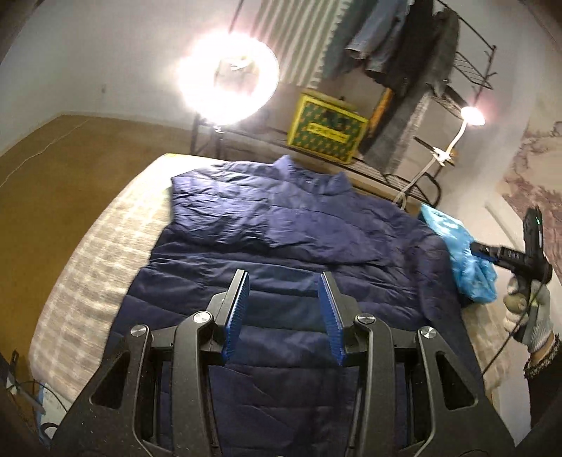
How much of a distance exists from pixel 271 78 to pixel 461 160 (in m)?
1.61

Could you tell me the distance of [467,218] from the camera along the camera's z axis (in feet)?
3.71

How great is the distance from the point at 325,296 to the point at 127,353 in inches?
3.54

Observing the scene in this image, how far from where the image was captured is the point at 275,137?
3.382 ft

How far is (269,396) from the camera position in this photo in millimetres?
186

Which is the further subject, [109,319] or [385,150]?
[385,150]

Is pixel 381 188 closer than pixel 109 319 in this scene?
No

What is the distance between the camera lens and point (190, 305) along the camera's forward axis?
24.8 centimetres

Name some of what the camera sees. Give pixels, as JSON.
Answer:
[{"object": "metal rack", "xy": [374, 173]}, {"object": "bed", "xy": [88, 253]}]

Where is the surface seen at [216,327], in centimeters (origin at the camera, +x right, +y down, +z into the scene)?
(-2.5, 3.9, 7.4)

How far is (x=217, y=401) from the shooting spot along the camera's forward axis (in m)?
0.17

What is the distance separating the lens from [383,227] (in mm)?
507

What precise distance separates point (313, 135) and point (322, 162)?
0.498 feet

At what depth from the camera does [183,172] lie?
49.2 cm

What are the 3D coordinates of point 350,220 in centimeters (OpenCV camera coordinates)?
(16.1, -1.3, 49.1)

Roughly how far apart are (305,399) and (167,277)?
23.9 cm

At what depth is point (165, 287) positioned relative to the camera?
252mm

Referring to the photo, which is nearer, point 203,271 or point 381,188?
point 203,271
